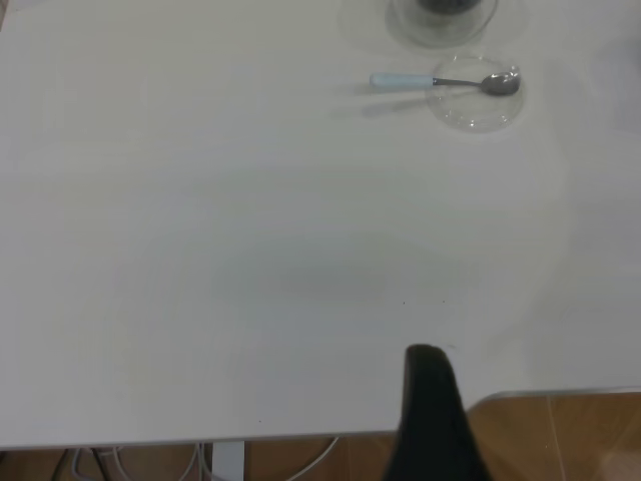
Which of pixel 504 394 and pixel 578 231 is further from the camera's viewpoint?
pixel 578 231

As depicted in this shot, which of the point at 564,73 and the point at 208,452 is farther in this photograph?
the point at 208,452

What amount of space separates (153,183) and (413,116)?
0.243m

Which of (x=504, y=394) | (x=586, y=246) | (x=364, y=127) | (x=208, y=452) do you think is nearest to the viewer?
(x=504, y=394)

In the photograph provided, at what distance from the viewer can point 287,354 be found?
478 millimetres

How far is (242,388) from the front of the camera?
46.8 centimetres

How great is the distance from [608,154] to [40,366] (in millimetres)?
504

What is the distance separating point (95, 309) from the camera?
0.496 metres

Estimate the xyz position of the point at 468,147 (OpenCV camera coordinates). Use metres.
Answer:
(0.126, -0.090, 0.552)

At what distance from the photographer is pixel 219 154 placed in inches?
21.86

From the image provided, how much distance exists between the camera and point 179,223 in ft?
1.728

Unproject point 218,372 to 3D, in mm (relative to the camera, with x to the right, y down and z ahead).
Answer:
(-84, 96, 473)

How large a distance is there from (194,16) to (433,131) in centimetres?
27.0

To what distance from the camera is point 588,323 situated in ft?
1.584

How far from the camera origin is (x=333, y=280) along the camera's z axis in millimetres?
503

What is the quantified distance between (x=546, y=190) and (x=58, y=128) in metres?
0.442

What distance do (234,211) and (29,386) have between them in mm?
209

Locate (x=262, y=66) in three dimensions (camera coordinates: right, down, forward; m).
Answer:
(-0.063, -0.175, 0.596)

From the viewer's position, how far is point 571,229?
1.695ft

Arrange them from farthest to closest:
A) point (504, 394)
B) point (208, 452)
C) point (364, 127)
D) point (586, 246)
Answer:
point (208, 452), point (364, 127), point (586, 246), point (504, 394)

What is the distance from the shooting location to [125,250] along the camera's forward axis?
517mm

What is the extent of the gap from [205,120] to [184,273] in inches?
6.01

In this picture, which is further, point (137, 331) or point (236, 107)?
point (236, 107)
